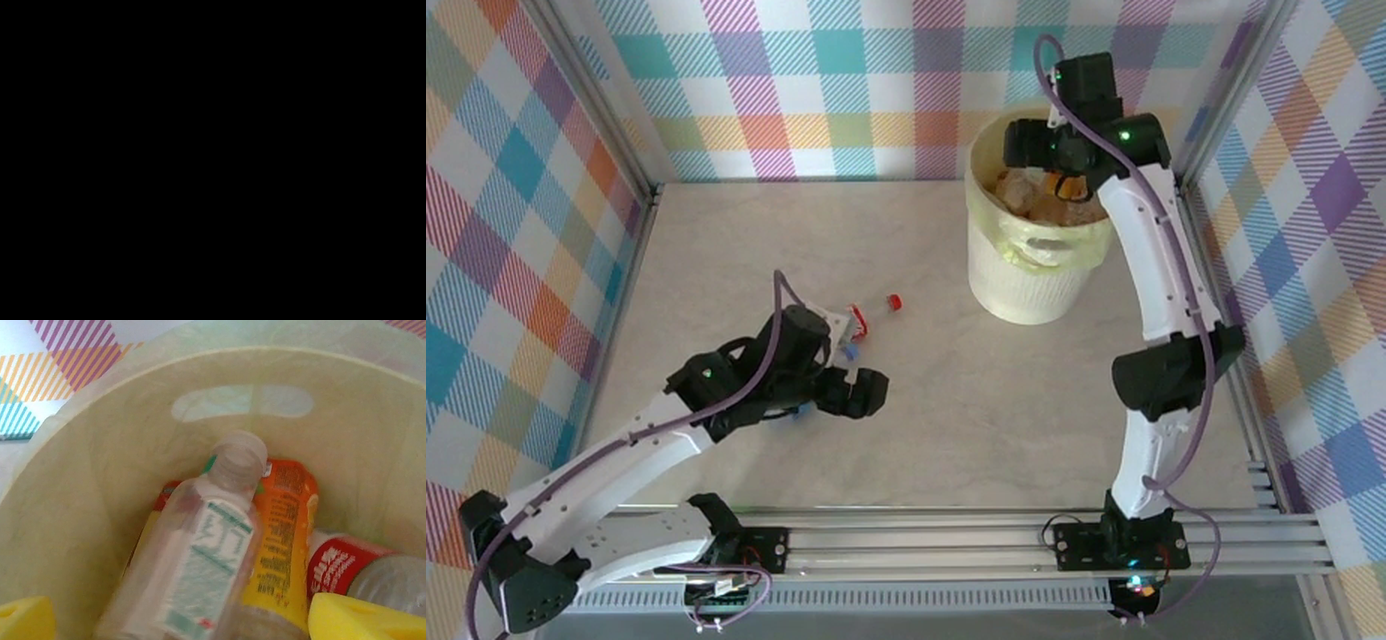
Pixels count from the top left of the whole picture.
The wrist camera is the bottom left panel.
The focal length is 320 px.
How far forward is the bin at (83, 499), measured from the fingertips along where the gripper points? Answer: about 11.8 centimetres
Figure out whether the bin at (83, 499) lies left or right of the hand. Answer: left
